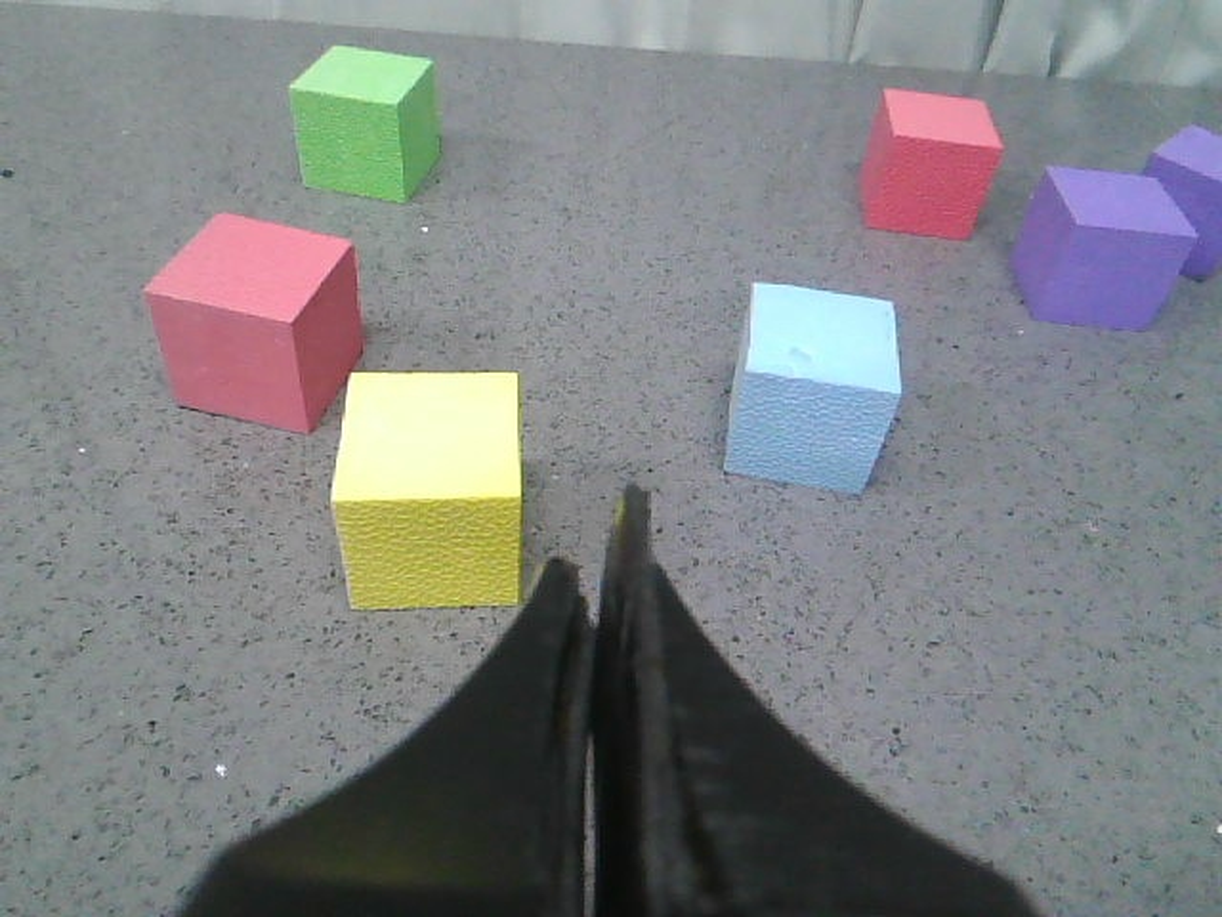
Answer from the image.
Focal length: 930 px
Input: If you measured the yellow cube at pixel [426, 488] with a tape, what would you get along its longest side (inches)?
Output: 3.3 inches
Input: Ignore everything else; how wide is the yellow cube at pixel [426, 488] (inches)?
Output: 2.3 inches
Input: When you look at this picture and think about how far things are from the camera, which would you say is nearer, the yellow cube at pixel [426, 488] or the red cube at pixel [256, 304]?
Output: The yellow cube
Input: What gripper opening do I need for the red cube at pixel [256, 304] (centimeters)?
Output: 9.2 centimeters
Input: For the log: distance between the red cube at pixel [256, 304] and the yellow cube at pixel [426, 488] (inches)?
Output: 4.6 inches
